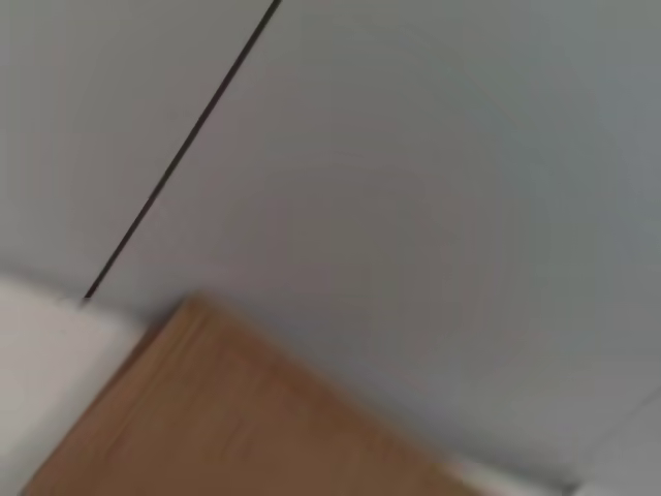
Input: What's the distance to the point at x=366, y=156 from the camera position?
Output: Depth: 32.5 centimetres.
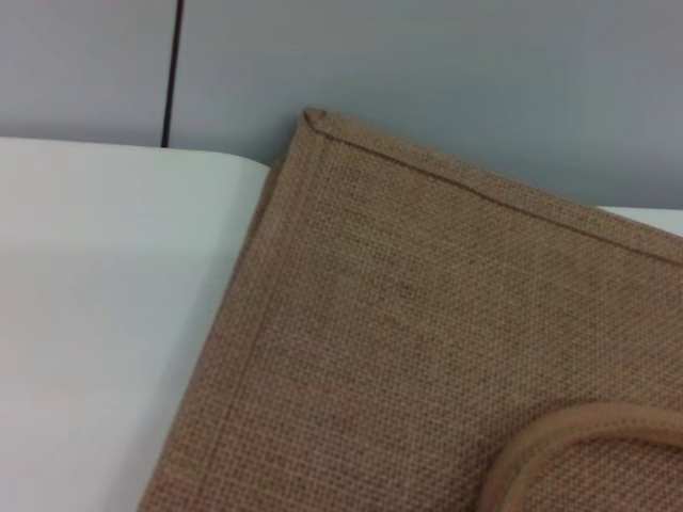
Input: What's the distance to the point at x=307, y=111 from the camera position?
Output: Depth: 29.6 centimetres.
